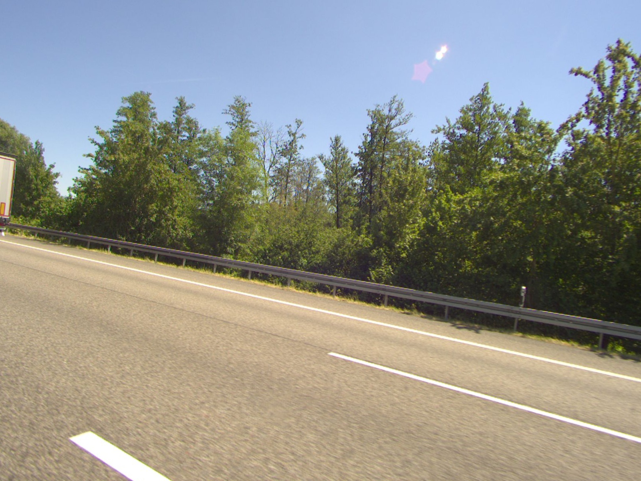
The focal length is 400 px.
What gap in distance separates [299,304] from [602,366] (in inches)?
278

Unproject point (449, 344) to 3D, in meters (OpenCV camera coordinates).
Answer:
(2.68, 2.09, 8.29)

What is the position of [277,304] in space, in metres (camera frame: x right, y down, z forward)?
(-1.16, 1.67, 10.64)

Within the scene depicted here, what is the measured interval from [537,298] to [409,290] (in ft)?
14.0

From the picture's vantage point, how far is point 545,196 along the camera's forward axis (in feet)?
42.6

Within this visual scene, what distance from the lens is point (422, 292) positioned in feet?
49.7

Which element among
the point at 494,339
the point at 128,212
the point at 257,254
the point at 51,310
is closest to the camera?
the point at 51,310

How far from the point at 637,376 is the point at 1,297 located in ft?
38.6

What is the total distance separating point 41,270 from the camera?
1100 centimetres

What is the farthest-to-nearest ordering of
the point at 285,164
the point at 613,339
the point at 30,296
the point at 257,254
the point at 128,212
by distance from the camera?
1. the point at 285,164
2. the point at 128,212
3. the point at 257,254
4. the point at 613,339
5. the point at 30,296

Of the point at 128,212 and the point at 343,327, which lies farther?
the point at 128,212

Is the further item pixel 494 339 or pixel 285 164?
pixel 285 164

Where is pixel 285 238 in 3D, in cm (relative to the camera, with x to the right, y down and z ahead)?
(-178, -8, 1960)

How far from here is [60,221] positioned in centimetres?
2882

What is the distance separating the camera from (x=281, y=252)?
1937cm

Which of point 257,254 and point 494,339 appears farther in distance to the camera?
point 257,254

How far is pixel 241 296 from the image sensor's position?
1117 centimetres

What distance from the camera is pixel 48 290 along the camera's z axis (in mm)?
8033

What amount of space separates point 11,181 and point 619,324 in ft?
79.9

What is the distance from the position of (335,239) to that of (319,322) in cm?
951

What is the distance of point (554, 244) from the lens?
13.0 metres

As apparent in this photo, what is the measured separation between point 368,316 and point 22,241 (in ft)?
68.5

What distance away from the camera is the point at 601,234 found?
46.3 feet
